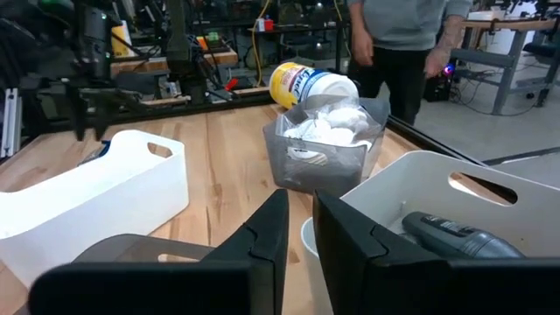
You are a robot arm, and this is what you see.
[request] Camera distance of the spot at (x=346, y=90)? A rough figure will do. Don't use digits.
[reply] Five hundred thirty-seven millimetres.
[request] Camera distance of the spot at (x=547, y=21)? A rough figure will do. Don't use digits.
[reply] Two thousand six hundred fifty-seven millimetres.
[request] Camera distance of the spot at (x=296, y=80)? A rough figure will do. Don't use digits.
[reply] Five hundred ninety-eight millimetres.
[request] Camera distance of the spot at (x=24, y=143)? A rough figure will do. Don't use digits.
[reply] Six hundred five millimetres.
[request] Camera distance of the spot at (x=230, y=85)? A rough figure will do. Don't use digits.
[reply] Seven hundred eighty-eight millimetres.
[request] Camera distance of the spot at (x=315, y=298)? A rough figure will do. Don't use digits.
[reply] Two hundred twenty-three millimetres.
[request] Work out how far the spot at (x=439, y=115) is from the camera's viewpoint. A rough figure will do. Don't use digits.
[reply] Three thousand sixty-nine millimetres.
